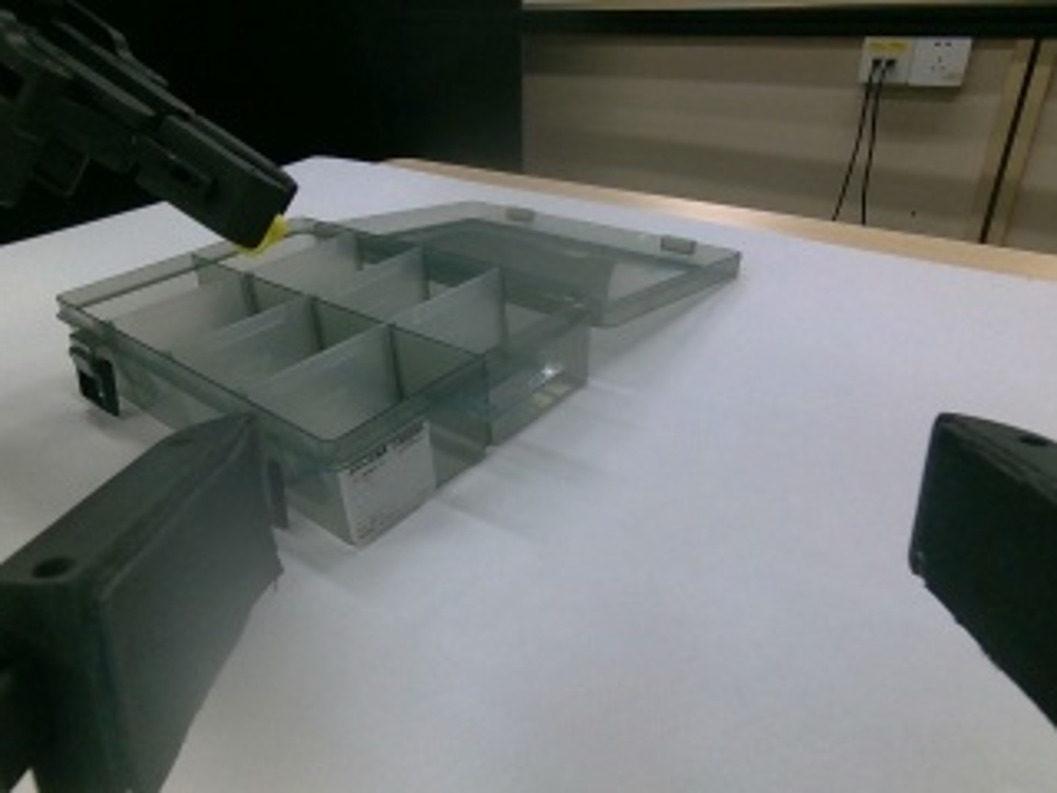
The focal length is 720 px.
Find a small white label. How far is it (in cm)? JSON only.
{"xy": [391, 477], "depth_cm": 22.1}
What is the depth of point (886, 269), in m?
0.383
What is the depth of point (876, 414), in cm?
27.0
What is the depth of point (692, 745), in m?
0.162
